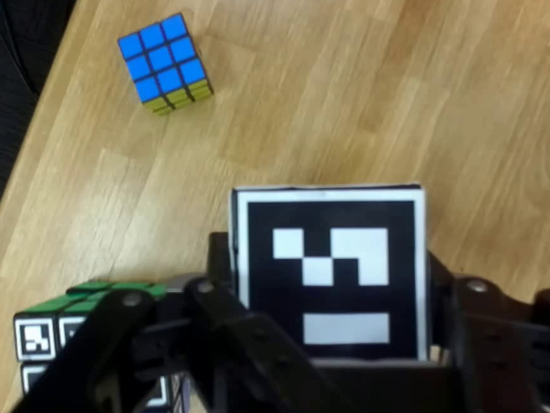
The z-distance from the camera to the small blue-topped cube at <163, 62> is 0.181 m.
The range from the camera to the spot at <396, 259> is 0.131 m.
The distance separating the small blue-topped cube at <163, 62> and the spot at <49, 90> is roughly 0.070 m.
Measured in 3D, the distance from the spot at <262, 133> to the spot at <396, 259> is 0.102 m.
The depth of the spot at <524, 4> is 0.209 m.
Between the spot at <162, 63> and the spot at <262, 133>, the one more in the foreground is the spot at <162, 63>.
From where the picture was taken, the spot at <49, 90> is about 0.212 m away.
